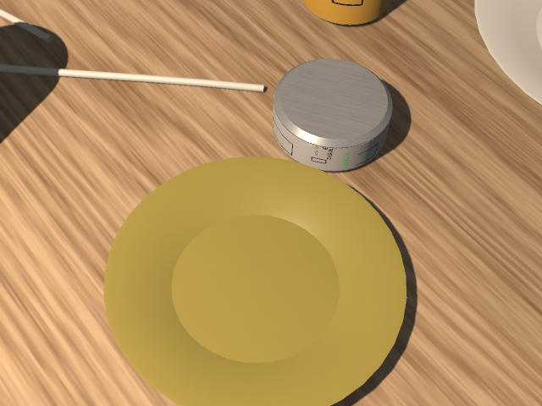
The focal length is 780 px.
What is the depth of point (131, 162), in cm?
55.3
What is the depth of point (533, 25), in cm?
64.3
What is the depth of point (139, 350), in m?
0.456
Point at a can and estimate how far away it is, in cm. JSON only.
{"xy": [331, 114], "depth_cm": 53.9}
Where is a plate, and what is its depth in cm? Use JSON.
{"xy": [255, 286], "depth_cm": 49.5}
